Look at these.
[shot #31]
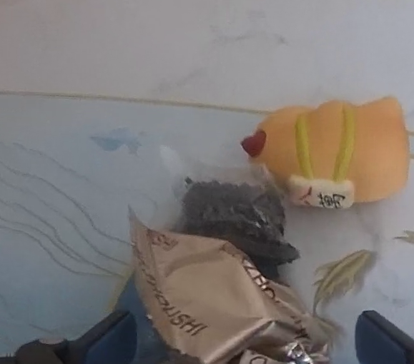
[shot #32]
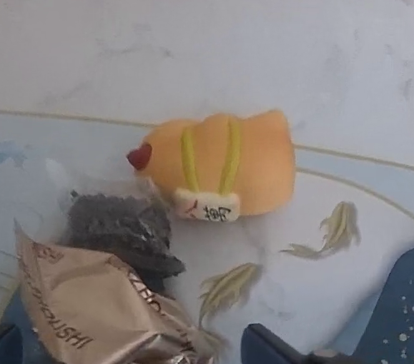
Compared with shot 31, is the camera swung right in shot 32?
yes
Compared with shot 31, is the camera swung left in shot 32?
no
